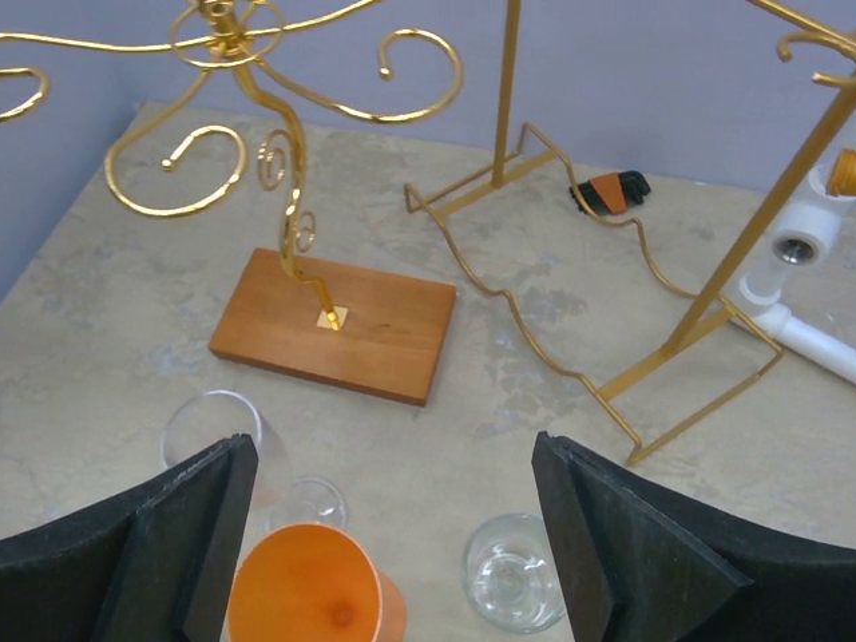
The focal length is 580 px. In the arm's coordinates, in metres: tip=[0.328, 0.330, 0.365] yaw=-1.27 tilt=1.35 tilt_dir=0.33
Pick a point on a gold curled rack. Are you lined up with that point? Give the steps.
Gold curled rack: at (236, 46)
Spot straight below the gripper: (452, 640)
Error right in the picture ≈ -0.079 m
Error up in the picture ≈ 0.222 m
Picture right, in the arm's axes = (cos(yaw), sin(yaw)) = (cos(-1.27), sin(-1.27)) = (0.296, -0.955)
Picture up, in the arm's axes = (-sin(yaw), cos(yaw)) = (0.955, 0.296)
Move = error right · picture right + error up · picture up = -0.079 · (0.296, -0.955) + 0.222 · (0.955, 0.296) = (0.189, 0.141) m
New position = tip + move = (0.328, 0.330) + (0.189, 0.141) = (0.517, 0.471) m
Length of the move = √(0.189² + 0.141²) = 0.236 m
Lined up (within 0.02 m)? 0.236 ≥ 0.02, so no
